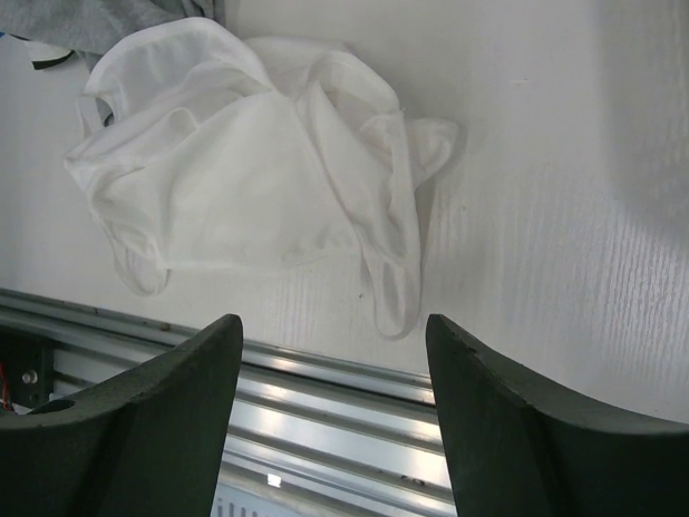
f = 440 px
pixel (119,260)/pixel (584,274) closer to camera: pixel (584,274)
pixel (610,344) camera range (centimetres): 23.0
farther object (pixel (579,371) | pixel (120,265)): pixel (120,265)
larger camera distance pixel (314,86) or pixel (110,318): pixel (110,318)
